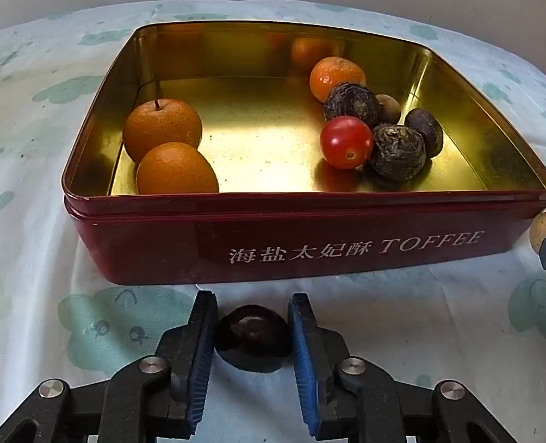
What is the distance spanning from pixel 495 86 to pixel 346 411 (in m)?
0.455

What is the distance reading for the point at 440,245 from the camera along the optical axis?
5.44 inches

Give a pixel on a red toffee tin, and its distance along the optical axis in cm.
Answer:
(357, 252), 13.0 cm

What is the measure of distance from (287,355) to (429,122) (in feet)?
0.528

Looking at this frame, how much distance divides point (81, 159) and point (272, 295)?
9.4cm

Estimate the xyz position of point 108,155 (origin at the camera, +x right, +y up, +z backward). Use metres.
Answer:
(-0.081, 0.033, -0.148)

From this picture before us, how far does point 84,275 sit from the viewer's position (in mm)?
126

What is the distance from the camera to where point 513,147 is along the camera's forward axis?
16.6 centimetres

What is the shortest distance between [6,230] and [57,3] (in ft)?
1.910

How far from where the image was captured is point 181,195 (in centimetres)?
9.6

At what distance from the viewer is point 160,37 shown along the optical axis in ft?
0.666

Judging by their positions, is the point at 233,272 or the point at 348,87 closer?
the point at 233,272

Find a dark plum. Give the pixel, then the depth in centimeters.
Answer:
(251, 336), 10.5 centimeters

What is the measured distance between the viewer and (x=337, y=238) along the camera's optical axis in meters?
0.118

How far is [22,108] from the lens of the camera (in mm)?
203

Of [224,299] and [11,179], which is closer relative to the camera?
[224,299]

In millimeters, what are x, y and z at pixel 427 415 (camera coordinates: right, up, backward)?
(38, -47, -65)

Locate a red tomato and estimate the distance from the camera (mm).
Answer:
[345, 142], 171 mm

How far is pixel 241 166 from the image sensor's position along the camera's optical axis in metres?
0.182

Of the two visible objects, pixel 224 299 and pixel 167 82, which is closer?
pixel 224 299
